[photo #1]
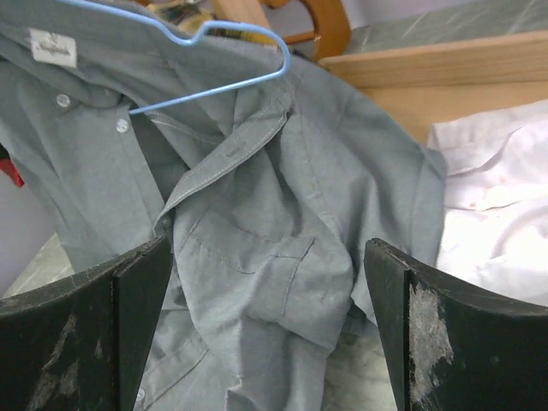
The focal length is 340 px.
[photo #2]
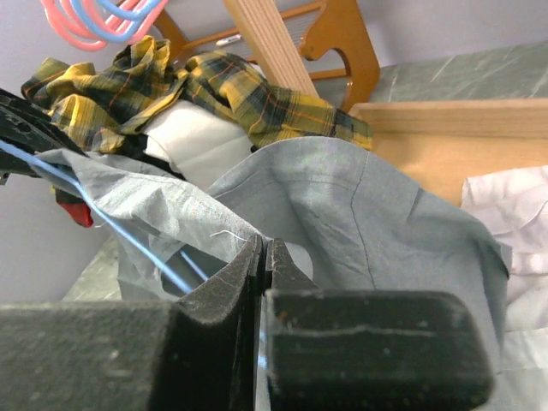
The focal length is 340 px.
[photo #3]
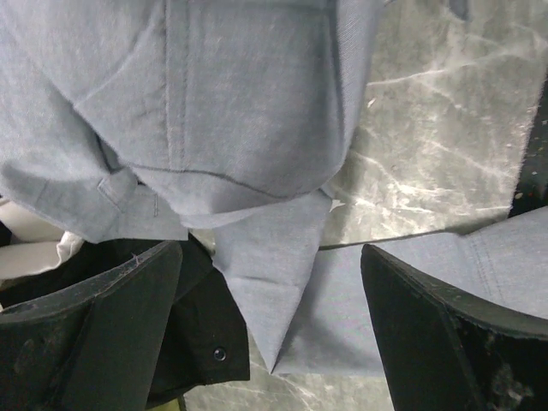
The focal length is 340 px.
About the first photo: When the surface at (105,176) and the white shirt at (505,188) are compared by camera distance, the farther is the surface at (105,176).
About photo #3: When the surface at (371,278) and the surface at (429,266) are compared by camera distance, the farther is the surface at (429,266).
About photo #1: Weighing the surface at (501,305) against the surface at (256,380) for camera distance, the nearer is the surface at (501,305).
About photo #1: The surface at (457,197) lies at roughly 26.7 centimetres from the camera.
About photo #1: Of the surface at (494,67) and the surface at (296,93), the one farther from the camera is the surface at (494,67).
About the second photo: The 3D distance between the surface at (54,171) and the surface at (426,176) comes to 40.0 centimetres.
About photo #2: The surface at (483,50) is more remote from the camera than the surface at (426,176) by 9.1 centimetres.
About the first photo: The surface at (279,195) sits 29.9 centimetres from the camera.
